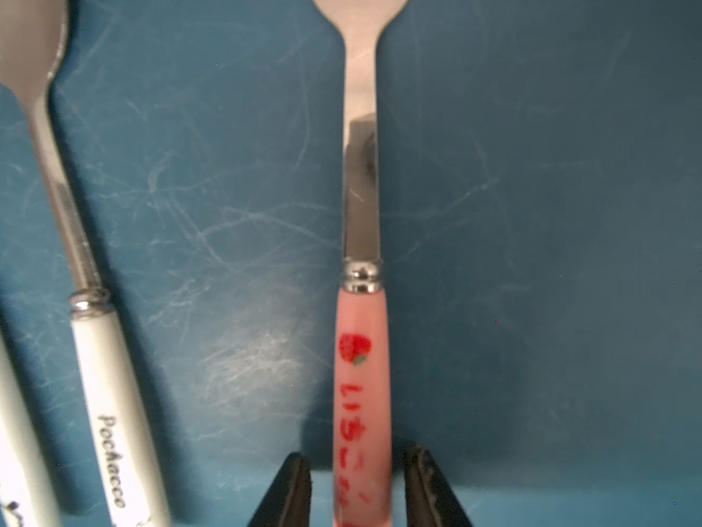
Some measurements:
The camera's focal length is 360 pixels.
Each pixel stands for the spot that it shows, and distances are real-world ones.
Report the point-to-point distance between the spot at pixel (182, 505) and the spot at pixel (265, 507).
About 0.051 m
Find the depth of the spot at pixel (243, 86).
About 0.077 m
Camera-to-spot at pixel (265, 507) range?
About 0.076 m
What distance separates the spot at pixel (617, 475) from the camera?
About 0.090 m
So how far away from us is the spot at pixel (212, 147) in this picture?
About 0.081 m
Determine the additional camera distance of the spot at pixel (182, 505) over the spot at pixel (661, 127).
About 0.039 m
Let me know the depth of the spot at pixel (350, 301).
About 0.079 m
